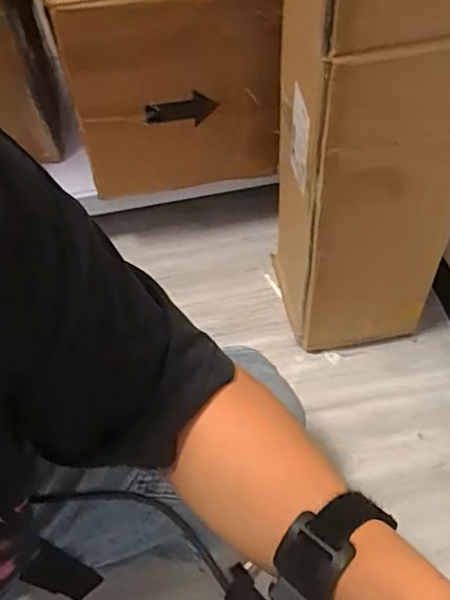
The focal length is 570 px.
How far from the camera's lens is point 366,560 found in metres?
0.257

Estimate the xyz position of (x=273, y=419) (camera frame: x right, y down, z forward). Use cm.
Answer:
(2.9, 7.1, 33.7)

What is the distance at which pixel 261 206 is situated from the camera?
3.465 feet

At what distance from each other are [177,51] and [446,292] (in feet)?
1.896

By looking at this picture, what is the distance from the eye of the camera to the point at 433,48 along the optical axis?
51.7 cm

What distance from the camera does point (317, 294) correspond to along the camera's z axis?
0.829 meters

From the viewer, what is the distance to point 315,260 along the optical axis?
75.5 cm

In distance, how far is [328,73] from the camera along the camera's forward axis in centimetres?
52.2

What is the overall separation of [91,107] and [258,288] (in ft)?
1.377

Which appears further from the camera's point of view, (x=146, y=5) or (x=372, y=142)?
(x=146, y=5)

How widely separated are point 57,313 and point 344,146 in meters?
0.423

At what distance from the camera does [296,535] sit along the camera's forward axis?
0.284 meters

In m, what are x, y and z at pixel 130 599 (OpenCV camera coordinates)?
(-0.126, 0.403, 0.774)

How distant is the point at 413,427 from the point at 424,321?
0.197 metres

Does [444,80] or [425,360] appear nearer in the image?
[444,80]

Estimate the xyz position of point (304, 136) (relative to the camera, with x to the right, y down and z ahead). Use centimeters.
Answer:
(9.0, -18.3, 63.6)

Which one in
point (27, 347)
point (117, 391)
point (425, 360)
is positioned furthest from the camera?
point (425, 360)

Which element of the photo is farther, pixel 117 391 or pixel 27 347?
pixel 117 391

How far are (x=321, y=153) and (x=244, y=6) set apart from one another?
0.253m

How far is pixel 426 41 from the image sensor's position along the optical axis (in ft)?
1.675

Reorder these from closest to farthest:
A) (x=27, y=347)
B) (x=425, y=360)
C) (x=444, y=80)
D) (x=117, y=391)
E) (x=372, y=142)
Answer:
(x=27, y=347)
(x=117, y=391)
(x=444, y=80)
(x=372, y=142)
(x=425, y=360)

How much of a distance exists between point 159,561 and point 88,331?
1.963ft

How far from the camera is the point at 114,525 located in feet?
1.722
